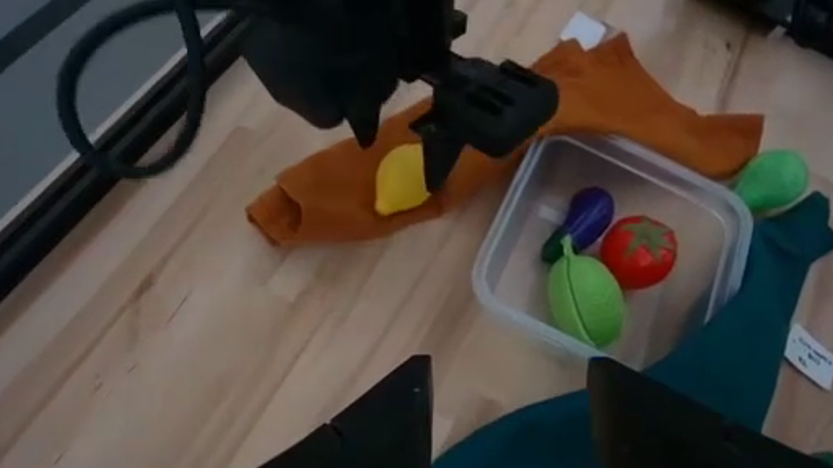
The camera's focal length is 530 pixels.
Q: If you cut the photo in half but wanted to keep the purple eggplant, which half would you throw away, left or right?
A: left
Q: Viewing this photo on a small screen that starts at the top and scrolls down, which of the light green fruit located at (584, 294) or the purple eggplant comes into view first?
A: the purple eggplant
Q: To tow the purple eggplant closer to the centre of the photo, which side of it should the rope be tied to, right or left?
A: left
